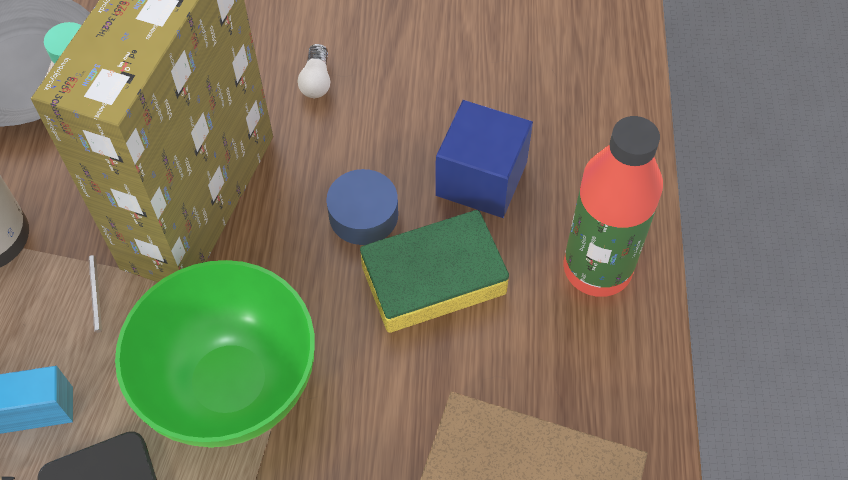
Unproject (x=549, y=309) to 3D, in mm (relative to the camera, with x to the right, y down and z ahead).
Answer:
(95, 52, 798)

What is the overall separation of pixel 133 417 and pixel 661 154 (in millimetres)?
462

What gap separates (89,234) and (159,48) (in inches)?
9.38

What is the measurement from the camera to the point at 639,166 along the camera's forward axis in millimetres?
677

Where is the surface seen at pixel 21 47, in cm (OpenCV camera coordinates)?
(-35.1, -16.8, 92.3)

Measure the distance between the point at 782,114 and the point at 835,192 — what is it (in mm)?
167

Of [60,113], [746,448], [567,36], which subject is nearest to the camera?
[60,113]

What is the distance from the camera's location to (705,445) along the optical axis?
148.7 cm

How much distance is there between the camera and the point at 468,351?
2.561 feet

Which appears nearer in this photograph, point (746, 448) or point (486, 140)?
point (486, 140)

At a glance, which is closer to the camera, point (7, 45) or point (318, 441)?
point (318, 441)

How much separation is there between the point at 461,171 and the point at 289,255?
14.9 cm

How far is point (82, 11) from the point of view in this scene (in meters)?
0.919

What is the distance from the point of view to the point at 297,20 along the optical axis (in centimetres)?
94.3

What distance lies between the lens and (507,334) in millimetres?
788

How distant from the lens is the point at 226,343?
0.778 meters

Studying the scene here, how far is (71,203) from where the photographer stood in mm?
847
